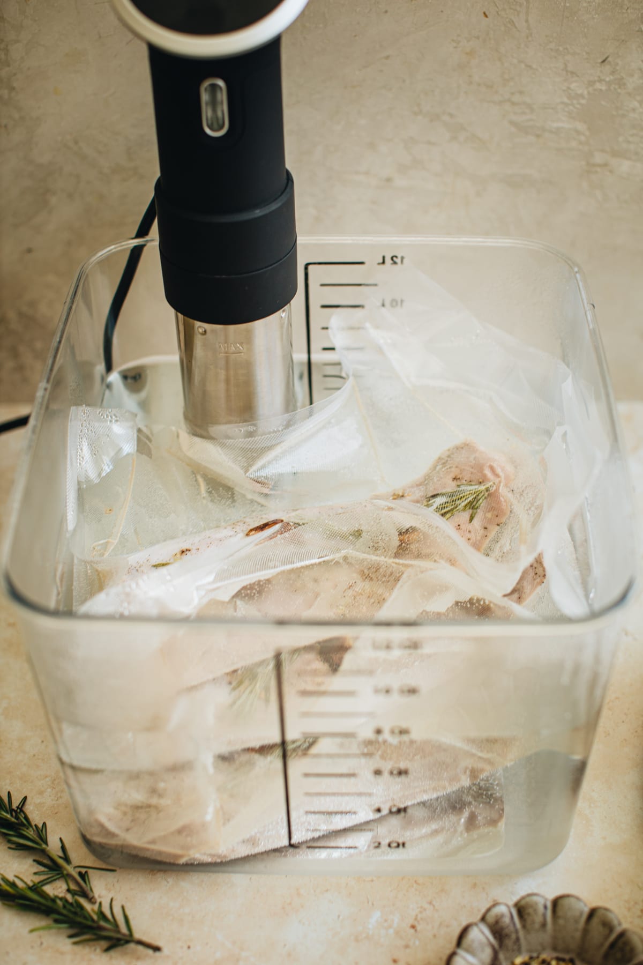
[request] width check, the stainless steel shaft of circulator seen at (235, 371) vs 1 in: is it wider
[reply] Yes
